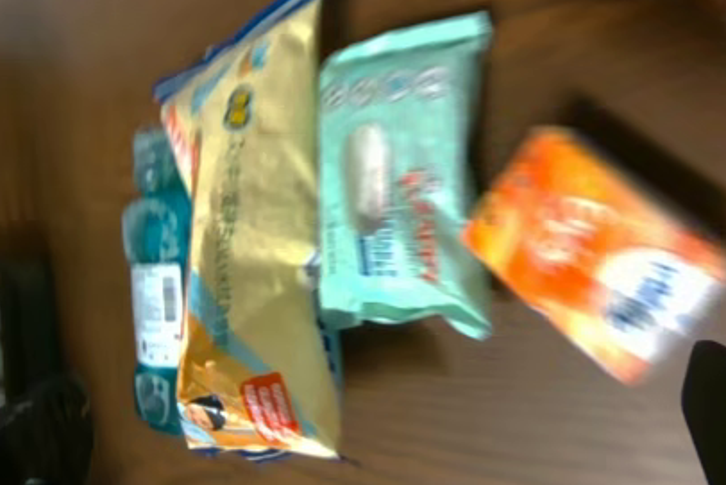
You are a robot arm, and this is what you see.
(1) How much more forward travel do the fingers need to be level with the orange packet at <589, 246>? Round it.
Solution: 9 centimeters forward.
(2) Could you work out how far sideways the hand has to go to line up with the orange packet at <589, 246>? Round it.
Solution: Close to 7 centimeters right.
